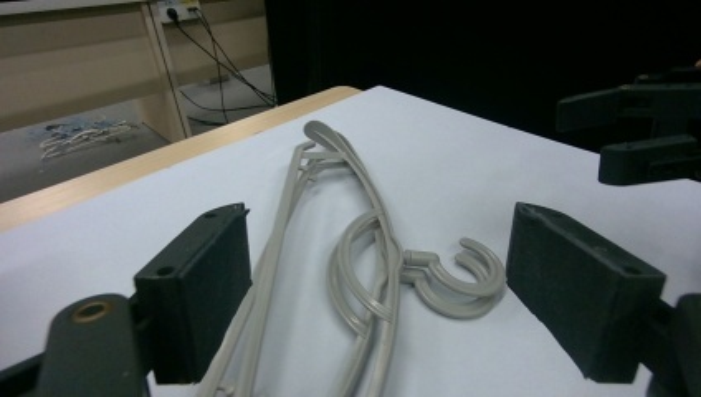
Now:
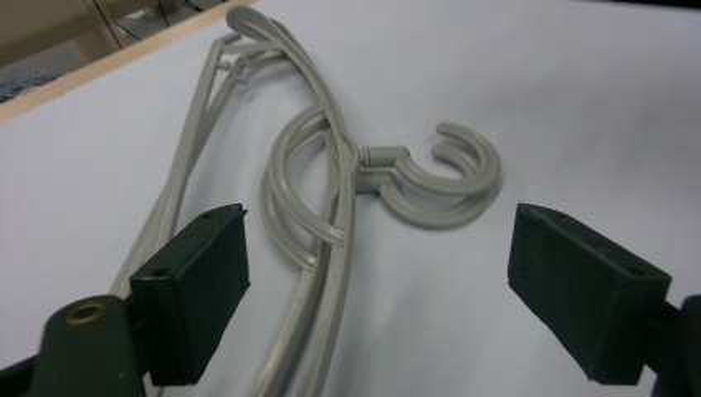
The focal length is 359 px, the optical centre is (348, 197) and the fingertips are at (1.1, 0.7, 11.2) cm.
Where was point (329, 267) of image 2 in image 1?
[379, 336]
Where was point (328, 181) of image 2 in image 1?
[376, 267]
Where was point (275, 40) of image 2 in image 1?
[341, 151]
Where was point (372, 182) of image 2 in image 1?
[410, 276]
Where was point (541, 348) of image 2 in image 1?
out of view
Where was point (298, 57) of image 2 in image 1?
[357, 167]
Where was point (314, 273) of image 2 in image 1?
[367, 340]
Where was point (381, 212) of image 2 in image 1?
[414, 299]
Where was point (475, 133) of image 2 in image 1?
[488, 249]
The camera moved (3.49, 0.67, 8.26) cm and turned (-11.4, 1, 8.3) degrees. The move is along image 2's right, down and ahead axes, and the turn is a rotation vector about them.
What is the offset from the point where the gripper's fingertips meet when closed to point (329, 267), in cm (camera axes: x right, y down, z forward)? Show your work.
Same point in image 1: (379, 336)
Lens distortion: small
Without the rotation = (379, 336) rotated by (11.4, -1, -8.3) degrees = (385, 254)
Parallax in x = 385 − 329 = 56 px
Pixels from centre = 385 − 348 = 37 px
Depth = (focal length × move right − pixels from centre × move ahead) / parallax = (359 × 3.49 − 37 × 8.26) / 56 = (1252.91 − 305.62) / 56 = 947.29 / 56 = 16.9 cm
Right of the camera = (x − centre x) × depth / focal length = (329 − 348) × 16.9 / 359 = -0.9 cm
Down from the camera = (y − centre y) × depth / focal length = (267 − 197) × 16.9 / 359 = 3.3 cm
Offset = (right, down, depth) − fingertips = (-0.9, 3.3, 16.9) − (1.1, 0.7, 11.2) = (-2.0, 2.6, 5.7) cm
Between the fingers? no
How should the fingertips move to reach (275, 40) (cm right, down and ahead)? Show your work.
Same point in image 1: (341, 151)
Lens distortion: small
Without the rotation = (341, 151) rotated by (11.4, -1, -8.3) degrees = (322, 78)
Parallax in x = 322 − 275 = 47 px
Pixels from centre = 322 − 348 = -26 px
Depth = (focal length × move right − pixels from centre × move ahead) / parallax = (359 × 3.49 − (-26) × 8.26) / 47 = (1252.91 − (-214.76)) / 47 = 1467.67 / 47 = 31.2 cm
Right of the camera = (x − centre x) × depth / focal length = (275 − 348) × 31.2 / 359 = -6.3 cm
Down from the camera = (y − centre y) × depth / focal length = (40 − 197) × 31.2 / 359 = -13.6 cm
Offset = (right, down, depth) − fingertips = (-6.3, -13.6, 31.2) − (1.1, 0.7, 11.2) = (-7.4, -14.3, 20.0) cm
Between the fingers? no
